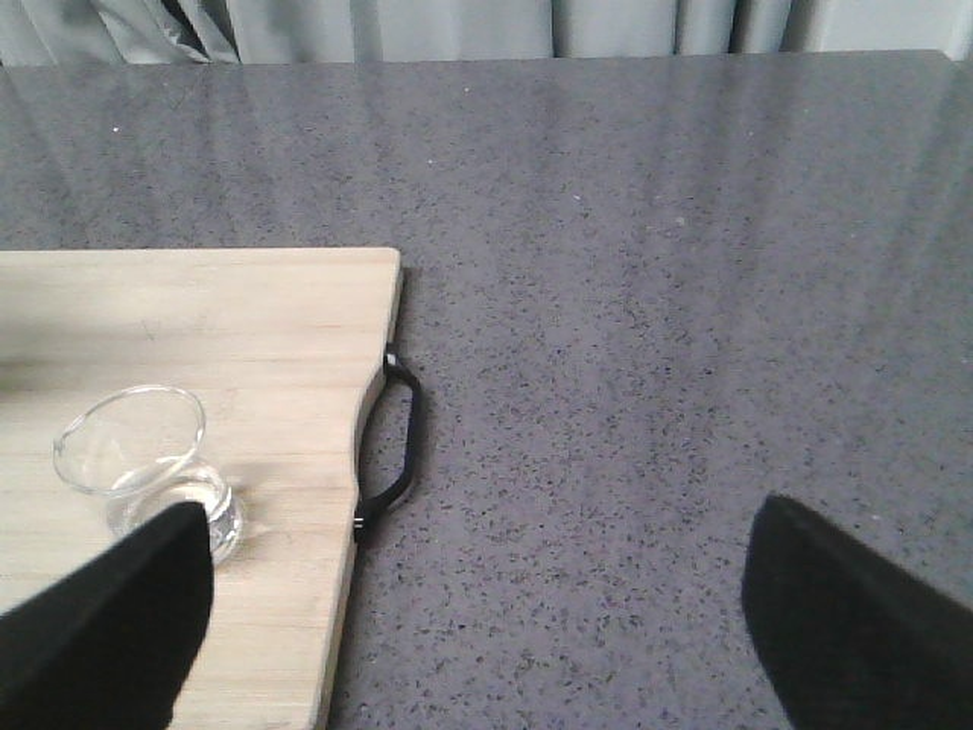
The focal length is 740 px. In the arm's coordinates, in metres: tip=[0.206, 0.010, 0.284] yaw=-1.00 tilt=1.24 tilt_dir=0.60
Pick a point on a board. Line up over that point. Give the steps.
Board: at (275, 333)
Spot straight below the gripper: below the image
Error right in the image ~ -0.121 m
Error up in the image ~ 0.238 m
Image right, in the arm's axes = (cos(yaw), sin(yaw)) = (cos(-1.00), sin(-1.00)) = (0.540, -0.841)
Image up, in the arm's axes = (-sin(yaw), cos(yaw)) = (0.841, 0.540)
Move = error right * image right + error up * image up = -0.121 * (0.540, -0.841) + 0.238 * (0.841, 0.540) = (0.135, 0.230) m
Goal = tip + move = (0.206, 0.010) + (0.135, 0.230) = (0.341, 0.240) m
Length of the move = sqrt(0.135**2 + 0.230**2) = 0.267 m
Lined up before moving (within 0.02 m)? 0.267 >= 0.02, so no
